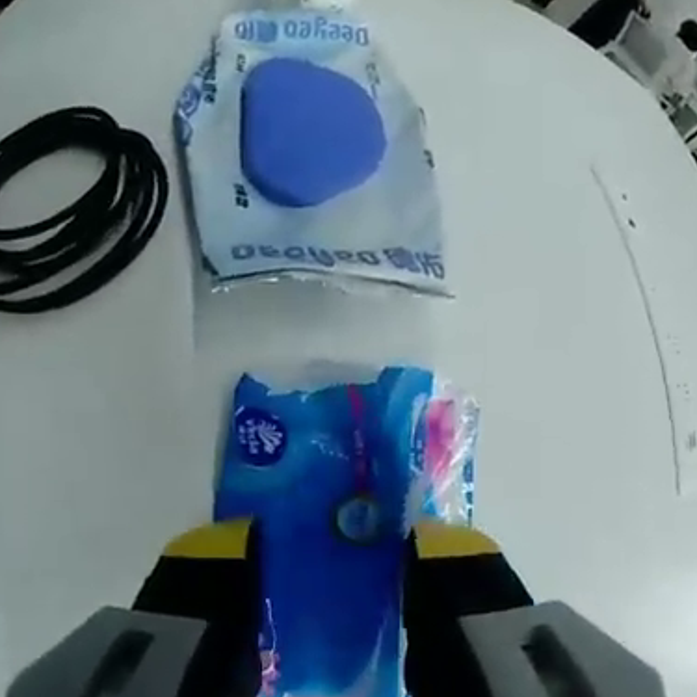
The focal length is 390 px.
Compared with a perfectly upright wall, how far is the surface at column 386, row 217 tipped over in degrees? 85
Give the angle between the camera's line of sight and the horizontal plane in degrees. 66
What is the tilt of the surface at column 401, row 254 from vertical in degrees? 68
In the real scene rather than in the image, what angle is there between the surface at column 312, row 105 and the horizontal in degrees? 4
